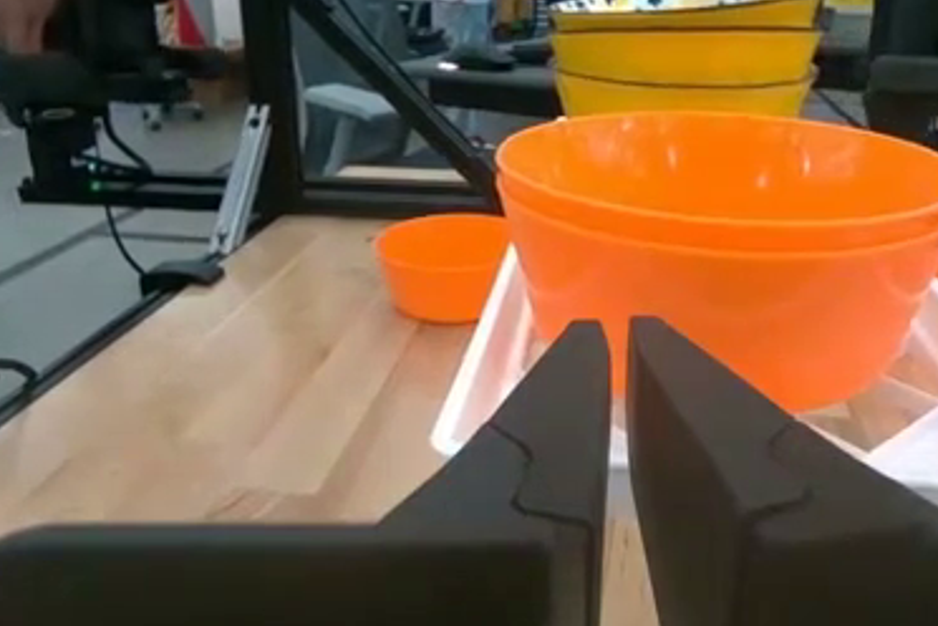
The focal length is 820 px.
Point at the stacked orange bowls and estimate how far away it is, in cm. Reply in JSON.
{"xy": [732, 238], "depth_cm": 16.2}
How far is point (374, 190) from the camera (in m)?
0.827
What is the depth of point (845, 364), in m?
0.178
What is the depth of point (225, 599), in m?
0.035
